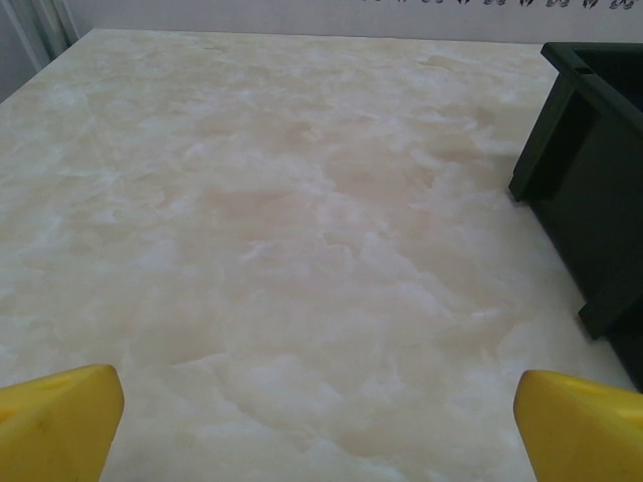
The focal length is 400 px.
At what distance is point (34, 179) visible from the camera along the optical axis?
247mm

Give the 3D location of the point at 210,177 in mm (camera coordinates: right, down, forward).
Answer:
(-66, -42, 250)

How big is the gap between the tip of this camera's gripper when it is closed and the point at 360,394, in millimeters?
71

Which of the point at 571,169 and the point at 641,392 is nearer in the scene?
the point at 641,392

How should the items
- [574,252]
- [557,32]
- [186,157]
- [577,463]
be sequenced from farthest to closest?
[557,32]
[186,157]
[574,252]
[577,463]

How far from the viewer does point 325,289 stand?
0.629 feet

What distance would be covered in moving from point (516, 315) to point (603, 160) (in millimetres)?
77

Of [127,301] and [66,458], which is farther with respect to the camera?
[127,301]

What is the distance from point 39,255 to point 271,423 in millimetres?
152

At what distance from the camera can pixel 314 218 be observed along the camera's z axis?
225mm

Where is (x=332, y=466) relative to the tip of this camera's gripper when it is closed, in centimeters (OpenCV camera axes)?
(0.5, 4.5, 4.6)

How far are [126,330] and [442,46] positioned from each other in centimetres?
38.8

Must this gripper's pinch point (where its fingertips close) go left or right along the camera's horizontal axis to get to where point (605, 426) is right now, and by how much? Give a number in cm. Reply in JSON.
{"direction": "right", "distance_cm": 4.9}

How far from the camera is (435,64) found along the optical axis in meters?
0.366

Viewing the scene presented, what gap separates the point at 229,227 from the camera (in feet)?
0.722

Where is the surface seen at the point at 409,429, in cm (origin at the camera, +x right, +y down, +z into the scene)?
(3.6, 7.0, 14.8)

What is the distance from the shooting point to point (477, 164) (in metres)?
0.263

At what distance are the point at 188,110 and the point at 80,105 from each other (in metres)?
0.088

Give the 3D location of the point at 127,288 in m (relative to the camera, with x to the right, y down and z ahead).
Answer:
(-0.091, 0.022, 0.191)

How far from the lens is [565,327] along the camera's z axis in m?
0.178

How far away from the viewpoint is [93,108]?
0.307 metres

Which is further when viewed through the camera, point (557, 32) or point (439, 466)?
point (557, 32)

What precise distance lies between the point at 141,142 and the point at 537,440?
0.280 m

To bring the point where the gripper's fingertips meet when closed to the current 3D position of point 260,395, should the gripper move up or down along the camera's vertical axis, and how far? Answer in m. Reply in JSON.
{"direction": "down", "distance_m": 0.026}

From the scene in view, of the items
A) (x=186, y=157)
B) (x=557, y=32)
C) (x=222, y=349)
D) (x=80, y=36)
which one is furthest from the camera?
(x=80, y=36)

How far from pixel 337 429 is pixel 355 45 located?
36.6 cm

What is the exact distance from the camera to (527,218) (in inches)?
8.94
